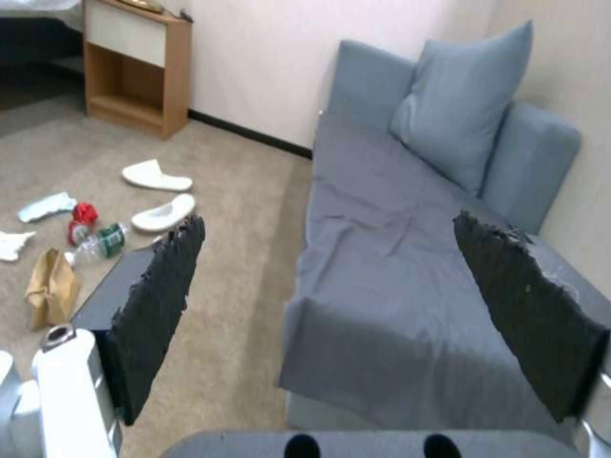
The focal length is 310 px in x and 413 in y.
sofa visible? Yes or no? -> yes
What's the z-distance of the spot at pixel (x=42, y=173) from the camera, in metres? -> 1.12
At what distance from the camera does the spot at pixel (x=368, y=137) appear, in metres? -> 1.39
